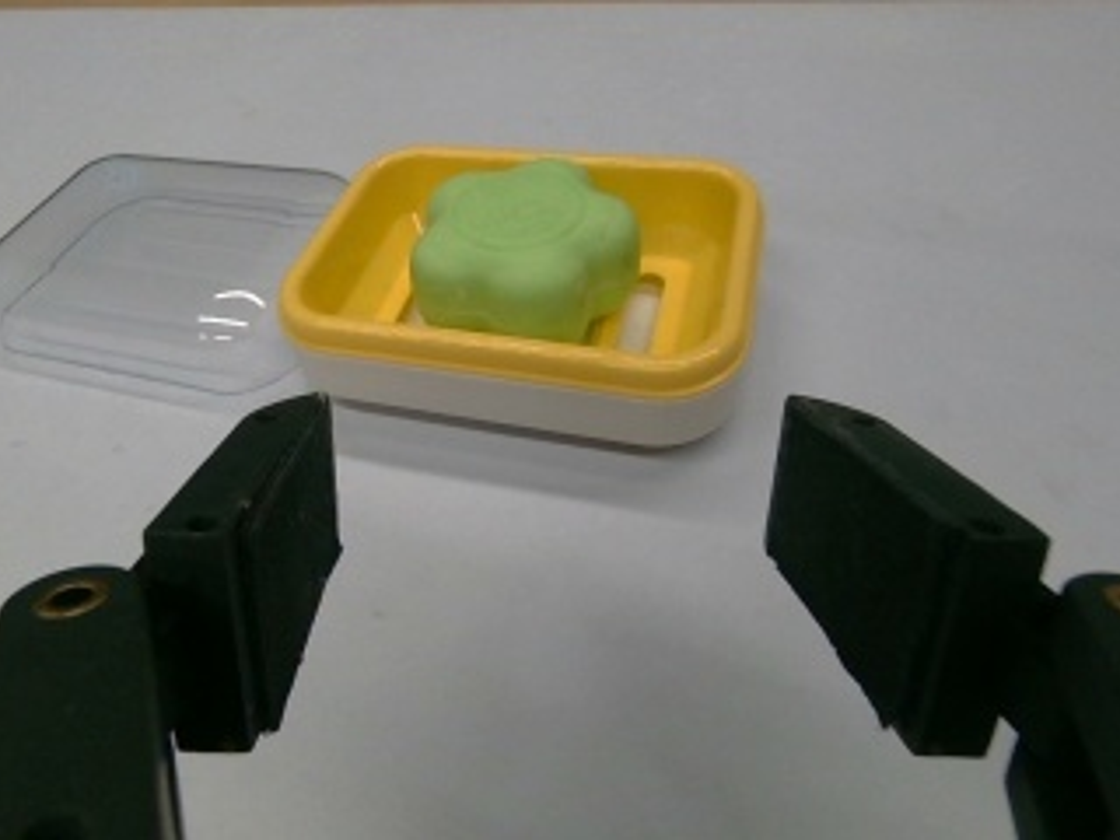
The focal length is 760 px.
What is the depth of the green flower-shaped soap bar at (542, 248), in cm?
21.0
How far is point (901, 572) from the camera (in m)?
0.07
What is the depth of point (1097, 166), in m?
0.27
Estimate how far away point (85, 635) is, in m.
0.06
